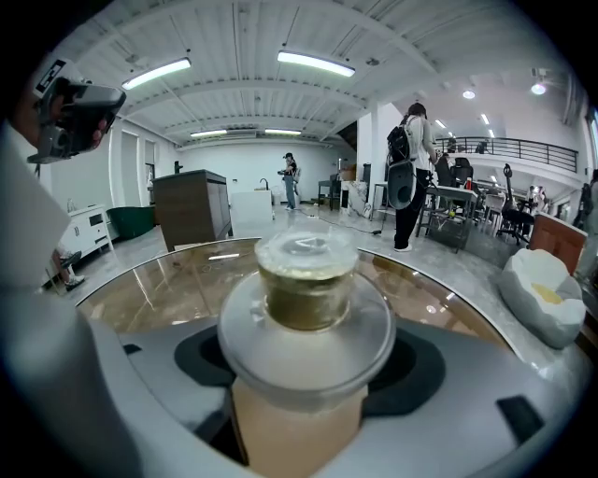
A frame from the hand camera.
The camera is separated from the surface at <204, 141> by 3.96m.
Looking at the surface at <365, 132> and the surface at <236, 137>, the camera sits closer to the surface at <365, 132>.
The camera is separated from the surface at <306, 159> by 5.14m.
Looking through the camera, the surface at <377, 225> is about 2.41m away.
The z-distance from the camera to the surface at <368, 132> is 3.14m.
